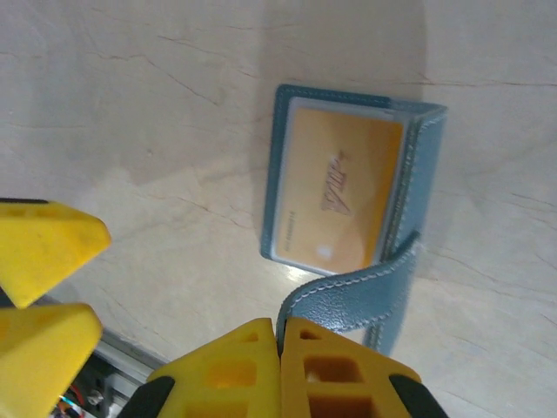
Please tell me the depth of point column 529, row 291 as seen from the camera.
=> Point column 529, row 291 lies at roughly 16.8cm from the camera.
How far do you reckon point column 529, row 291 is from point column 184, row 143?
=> The distance separating point column 529, row 291 and point column 184, row 143 is roughly 20.8cm.
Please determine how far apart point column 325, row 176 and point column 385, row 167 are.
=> Taking depth into account, point column 325, row 176 and point column 385, row 167 are 3.2cm apart.
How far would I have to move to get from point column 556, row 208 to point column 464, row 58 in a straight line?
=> The vector from point column 556, row 208 to point column 464, row 58 has a length of 7.9cm.
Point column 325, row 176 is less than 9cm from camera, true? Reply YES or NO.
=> NO.
